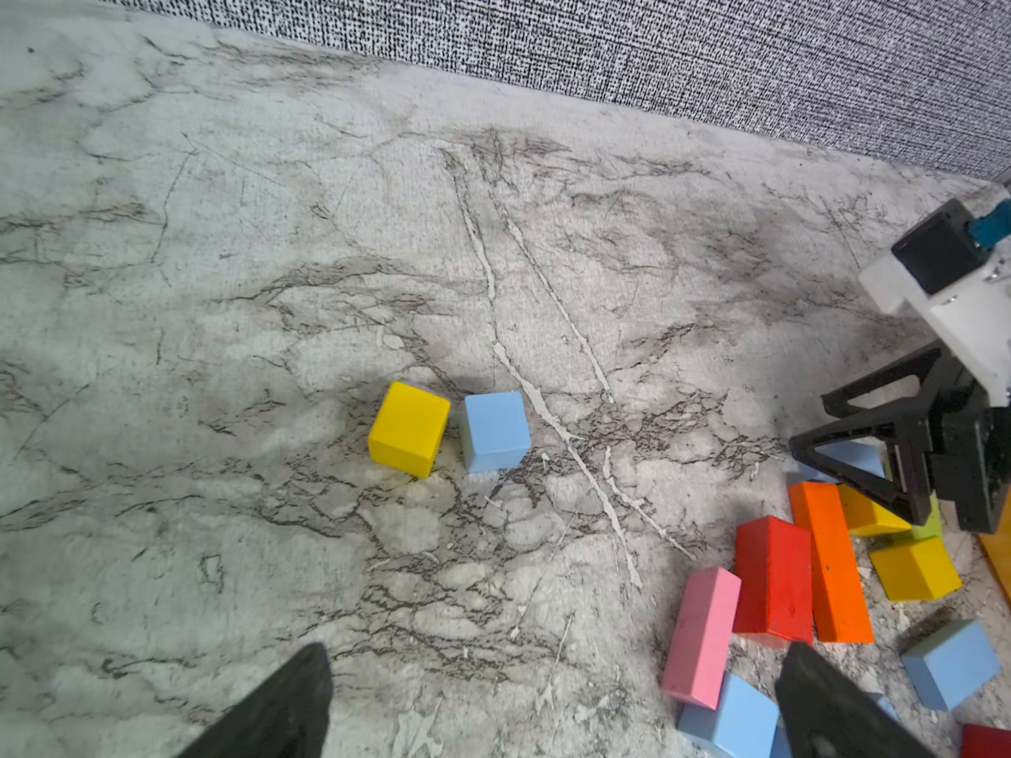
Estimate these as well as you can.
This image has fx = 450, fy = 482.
<question>How far is the yellow cube at (408, 428) located from the blue cube at (494, 422)? Answer in millimeters. No need to be exact. Leave out the unit.</question>
<answer>40</answer>
<question>What's the actual width across the yellow cube at (408, 428)? Answer in millimeters. No need to be exact. Leave out the unit.</question>
<answer>30</answer>
